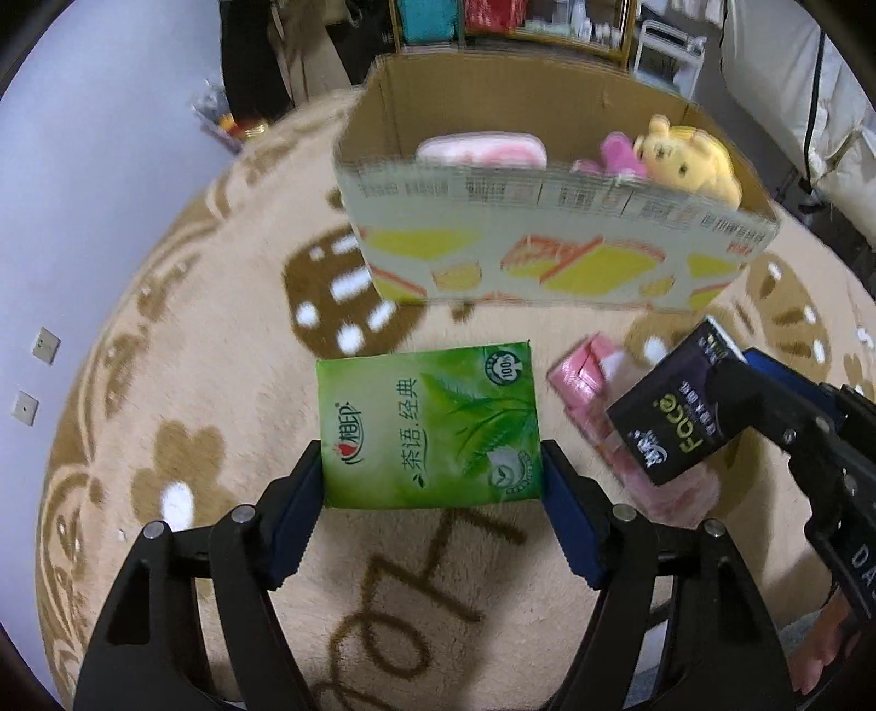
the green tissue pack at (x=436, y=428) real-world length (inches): 2.7
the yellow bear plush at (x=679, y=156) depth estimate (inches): 5.9
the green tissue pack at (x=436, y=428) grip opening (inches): 1.9
